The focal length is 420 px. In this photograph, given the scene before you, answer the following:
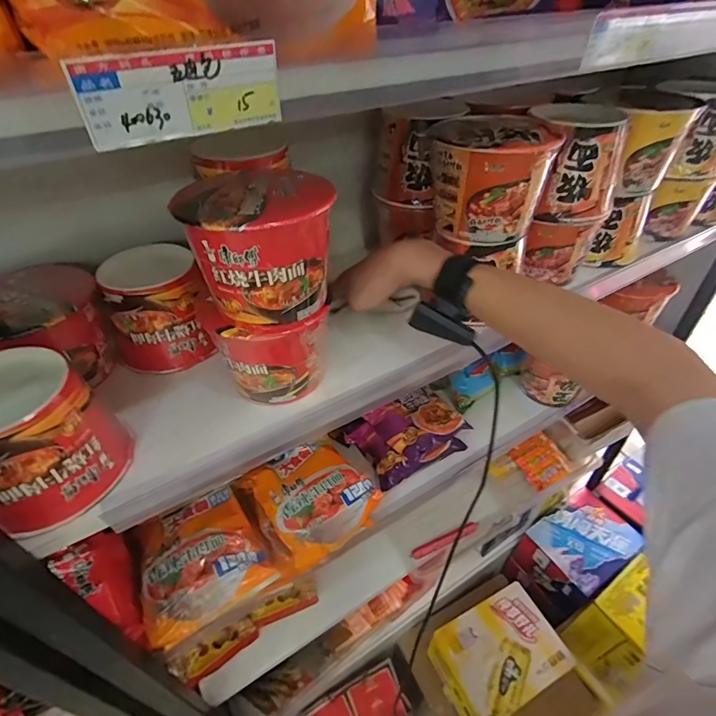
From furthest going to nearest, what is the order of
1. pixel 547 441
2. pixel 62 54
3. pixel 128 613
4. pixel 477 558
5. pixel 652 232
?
1. pixel 477 558
2. pixel 547 441
3. pixel 652 232
4. pixel 128 613
5. pixel 62 54

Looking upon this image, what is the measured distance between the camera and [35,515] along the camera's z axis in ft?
1.13

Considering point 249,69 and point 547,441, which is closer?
point 249,69

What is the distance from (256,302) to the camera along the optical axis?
35.6 cm

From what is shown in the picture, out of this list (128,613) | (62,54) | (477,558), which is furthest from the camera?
(477,558)

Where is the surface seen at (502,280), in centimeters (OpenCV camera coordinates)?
(13.2, -7.0, 38.5)

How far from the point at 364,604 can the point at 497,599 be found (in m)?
0.40

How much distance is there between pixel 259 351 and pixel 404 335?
18.9 cm

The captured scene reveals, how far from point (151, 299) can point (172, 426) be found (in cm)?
13.7

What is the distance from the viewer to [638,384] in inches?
13.23

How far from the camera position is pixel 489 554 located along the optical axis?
1.20 m

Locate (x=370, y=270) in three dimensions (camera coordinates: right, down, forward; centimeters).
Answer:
(1.4, -9.7, 46.5)

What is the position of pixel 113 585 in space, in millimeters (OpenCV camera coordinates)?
(-297, 277, 515)

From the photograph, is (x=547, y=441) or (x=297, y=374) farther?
(x=547, y=441)

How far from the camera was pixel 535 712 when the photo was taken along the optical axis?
106.0 cm

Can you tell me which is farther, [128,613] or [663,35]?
[128,613]

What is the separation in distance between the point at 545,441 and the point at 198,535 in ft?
2.86

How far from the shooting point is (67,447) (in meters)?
0.34

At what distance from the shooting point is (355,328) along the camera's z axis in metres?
0.55

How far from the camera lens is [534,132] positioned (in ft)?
1.50

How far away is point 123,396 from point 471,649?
1.00 meters

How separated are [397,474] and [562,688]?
895mm

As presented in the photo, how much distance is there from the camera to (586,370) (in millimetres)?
360
